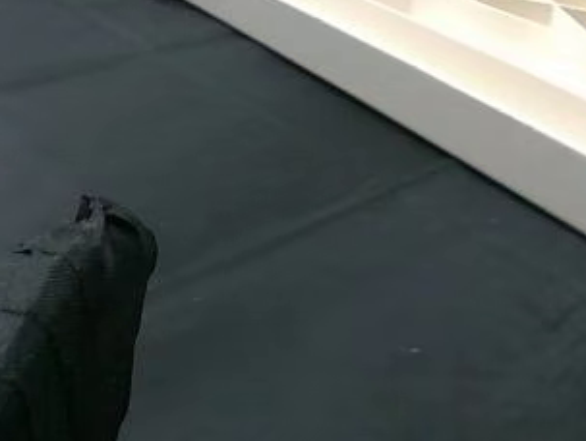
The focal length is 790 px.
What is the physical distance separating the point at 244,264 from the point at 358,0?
0.845 ft

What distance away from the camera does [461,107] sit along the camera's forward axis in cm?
37.6

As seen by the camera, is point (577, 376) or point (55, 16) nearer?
point (577, 376)

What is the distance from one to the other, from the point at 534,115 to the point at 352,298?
162 millimetres

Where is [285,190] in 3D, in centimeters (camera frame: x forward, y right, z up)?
(33.9, -0.2, 1.3)

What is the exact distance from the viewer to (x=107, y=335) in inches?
3.49

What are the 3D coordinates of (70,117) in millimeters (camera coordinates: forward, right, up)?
(387, -106, 50)

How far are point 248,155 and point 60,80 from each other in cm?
12.7

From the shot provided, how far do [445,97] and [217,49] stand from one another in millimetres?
160

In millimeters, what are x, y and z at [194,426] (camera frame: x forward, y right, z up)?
(228, -26, -57)

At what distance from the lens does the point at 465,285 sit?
0.950 feet

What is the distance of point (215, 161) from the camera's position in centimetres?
35.7

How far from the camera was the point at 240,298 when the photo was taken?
0.276 meters

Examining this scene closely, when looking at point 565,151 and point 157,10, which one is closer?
point 565,151

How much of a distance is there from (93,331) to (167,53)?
1.323 ft

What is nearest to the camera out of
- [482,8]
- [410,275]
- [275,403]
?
[275,403]

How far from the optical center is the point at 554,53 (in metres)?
0.461

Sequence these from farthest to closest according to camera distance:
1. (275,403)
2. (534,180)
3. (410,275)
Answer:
(534,180) → (410,275) → (275,403)

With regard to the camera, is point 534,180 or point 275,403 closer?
point 275,403

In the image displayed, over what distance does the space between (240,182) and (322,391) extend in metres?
0.126

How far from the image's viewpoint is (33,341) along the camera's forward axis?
0.241ft

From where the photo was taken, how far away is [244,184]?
342 millimetres

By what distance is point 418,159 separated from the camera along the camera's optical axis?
37.4cm
